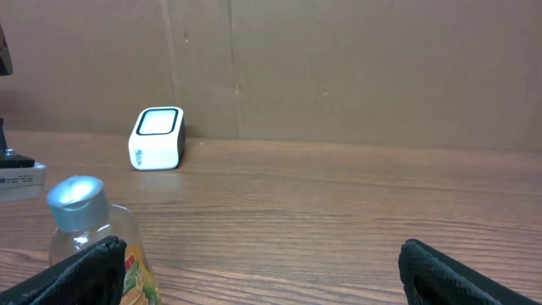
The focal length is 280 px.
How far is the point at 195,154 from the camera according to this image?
0.583 metres

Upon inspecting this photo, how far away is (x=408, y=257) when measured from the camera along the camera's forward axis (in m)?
0.090

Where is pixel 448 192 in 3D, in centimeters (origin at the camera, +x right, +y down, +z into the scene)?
(29.1, 6.7, 44.2)

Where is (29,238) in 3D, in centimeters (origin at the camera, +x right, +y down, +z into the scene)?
(-31.9, 11.6, 36.3)

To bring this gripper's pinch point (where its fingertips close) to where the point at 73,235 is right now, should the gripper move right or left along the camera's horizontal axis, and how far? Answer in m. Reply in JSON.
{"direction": "left", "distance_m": 0.128}

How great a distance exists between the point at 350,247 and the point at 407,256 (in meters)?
0.269

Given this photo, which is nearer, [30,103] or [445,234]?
[445,234]

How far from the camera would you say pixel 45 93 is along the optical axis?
0.691m

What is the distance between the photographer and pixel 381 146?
602 mm

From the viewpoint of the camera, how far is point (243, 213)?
40.3cm

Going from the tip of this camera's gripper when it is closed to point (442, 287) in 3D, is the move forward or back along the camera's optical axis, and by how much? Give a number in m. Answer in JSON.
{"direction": "back", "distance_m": 0.022}

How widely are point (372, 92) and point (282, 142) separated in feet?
0.717

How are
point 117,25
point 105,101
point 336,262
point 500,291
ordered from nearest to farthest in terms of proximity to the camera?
point 500,291, point 336,262, point 117,25, point 105,101

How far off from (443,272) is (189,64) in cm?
61.3

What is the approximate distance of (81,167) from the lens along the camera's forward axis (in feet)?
1.770

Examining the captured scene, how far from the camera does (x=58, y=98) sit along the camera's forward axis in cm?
69.1

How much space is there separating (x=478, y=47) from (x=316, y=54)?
0.299 meters

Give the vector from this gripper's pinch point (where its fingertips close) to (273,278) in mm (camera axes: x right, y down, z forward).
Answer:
(5, 105, 207)

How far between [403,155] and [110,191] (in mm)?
556

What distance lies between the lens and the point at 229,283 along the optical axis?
0.297 metres

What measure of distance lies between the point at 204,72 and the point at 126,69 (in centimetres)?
18.9

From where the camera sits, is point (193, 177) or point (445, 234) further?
point (193, 177)

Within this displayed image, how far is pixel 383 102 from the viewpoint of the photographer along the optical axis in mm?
573

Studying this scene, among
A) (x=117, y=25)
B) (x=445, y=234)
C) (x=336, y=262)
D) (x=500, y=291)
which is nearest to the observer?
(x=500, y=291)

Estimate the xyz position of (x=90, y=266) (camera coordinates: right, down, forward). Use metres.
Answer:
(-0.050, 0.032, 0.076)

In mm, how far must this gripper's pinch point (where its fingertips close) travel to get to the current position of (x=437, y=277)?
51

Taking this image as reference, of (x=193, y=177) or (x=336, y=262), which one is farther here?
(x=193, y=177)
